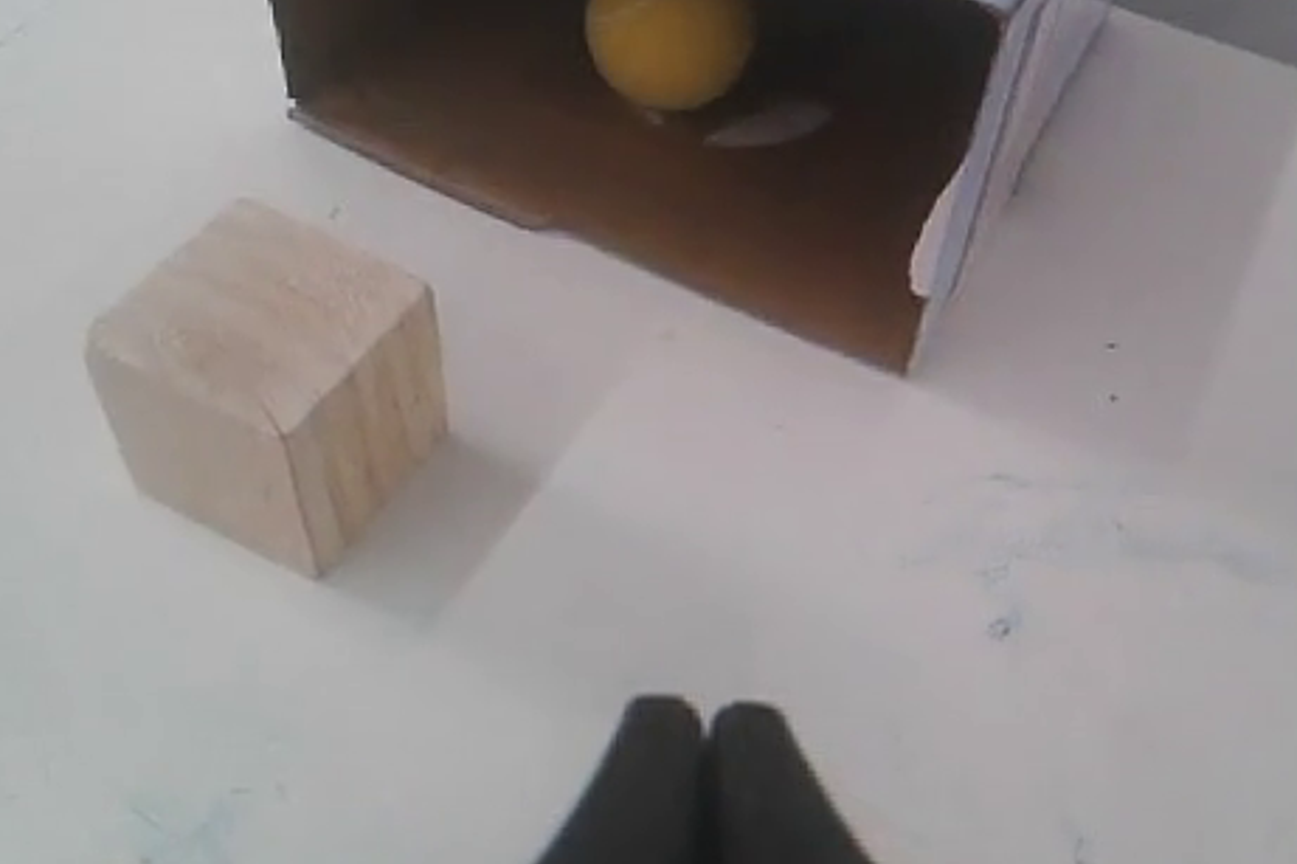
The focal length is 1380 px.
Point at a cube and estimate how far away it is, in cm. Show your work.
Pixel: (268, 381)
Edges: (119, 303), (424, 461)
Size in pixels = sqrt((424 - 119)^2 + (461 - 303)^2) = 343 px
Actual size: about 9.0 cm
Depth = focal length * actual size / size in pixels = 1380 * 9.0 / 343 = 36.2 cm
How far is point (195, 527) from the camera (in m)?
0.379
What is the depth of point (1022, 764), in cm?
35.5
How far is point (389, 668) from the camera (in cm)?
35.6
